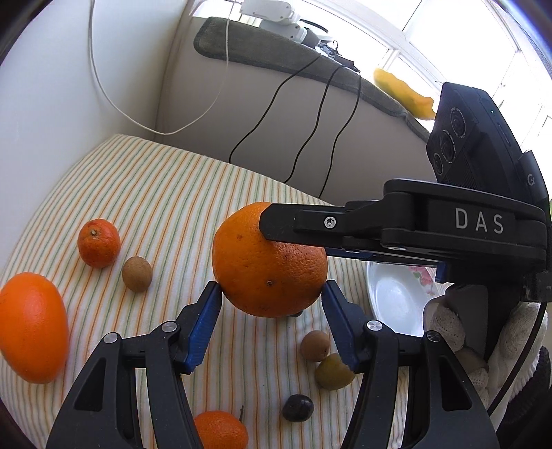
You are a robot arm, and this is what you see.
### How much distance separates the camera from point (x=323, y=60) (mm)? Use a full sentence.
Measured from the camera, point (x=323, y=60) is 273 millimetres away.

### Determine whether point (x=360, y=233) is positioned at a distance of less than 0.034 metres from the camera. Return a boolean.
false

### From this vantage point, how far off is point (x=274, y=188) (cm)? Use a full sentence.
The depth of point (x=274, y=188) is 27.5 centimetres.

